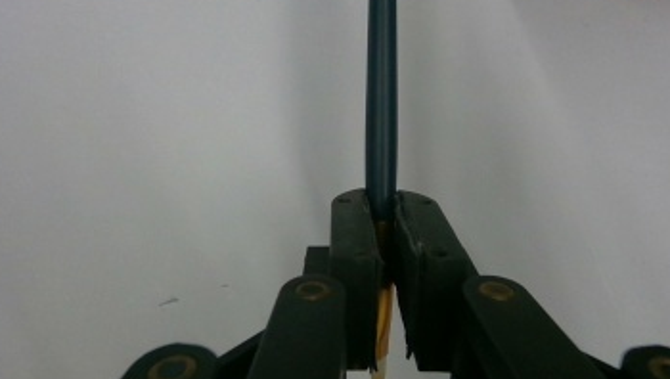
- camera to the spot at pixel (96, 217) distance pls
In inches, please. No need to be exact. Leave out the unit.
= 6
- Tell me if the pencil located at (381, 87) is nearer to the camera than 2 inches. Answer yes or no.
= no
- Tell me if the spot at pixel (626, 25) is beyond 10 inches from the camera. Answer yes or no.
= no
